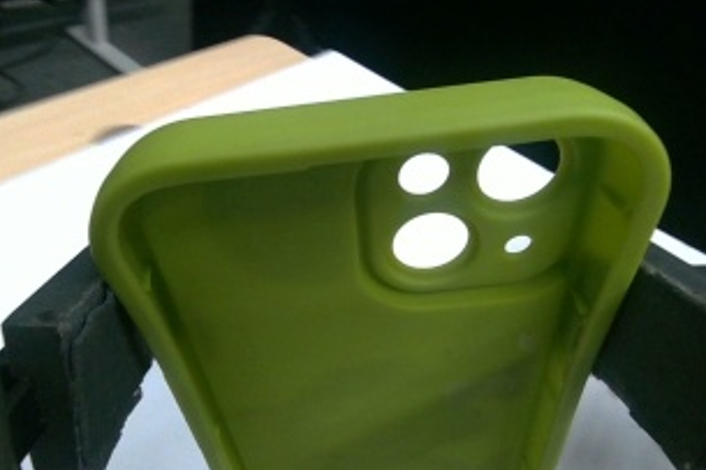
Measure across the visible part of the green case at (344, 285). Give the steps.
Actual size ≈ 7.3 cm
Opposite edges: (115, 288), (628, 282)
Apparent size = sqrt((628 - 115)^2 + (288 - 282)^2) = 513 px
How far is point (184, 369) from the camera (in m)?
0.080
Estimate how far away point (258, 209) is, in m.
0.070
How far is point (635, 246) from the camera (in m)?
0.068
